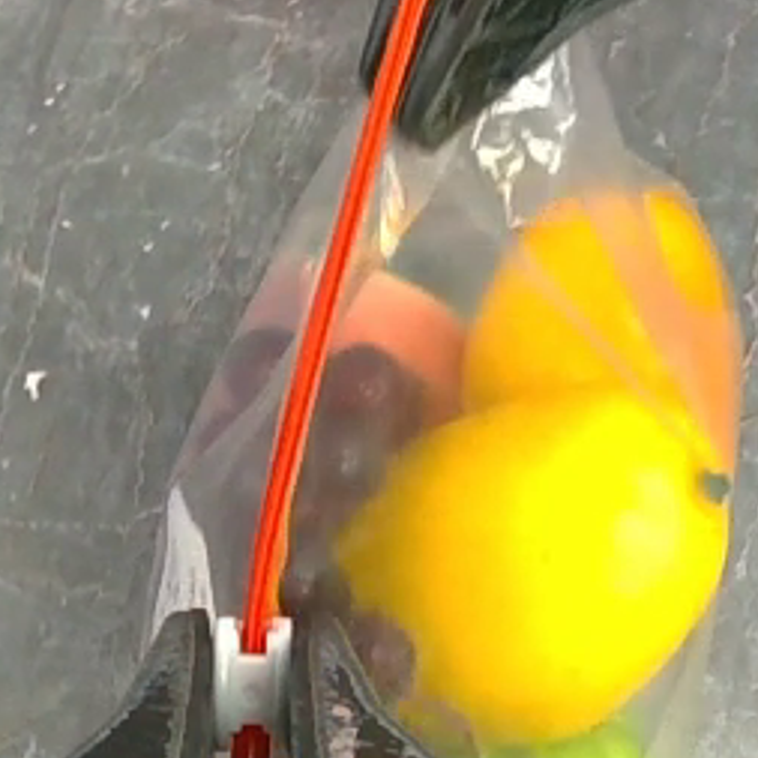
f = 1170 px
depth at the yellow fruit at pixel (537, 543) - 21.0cm.
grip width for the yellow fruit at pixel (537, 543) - 6.5cm.
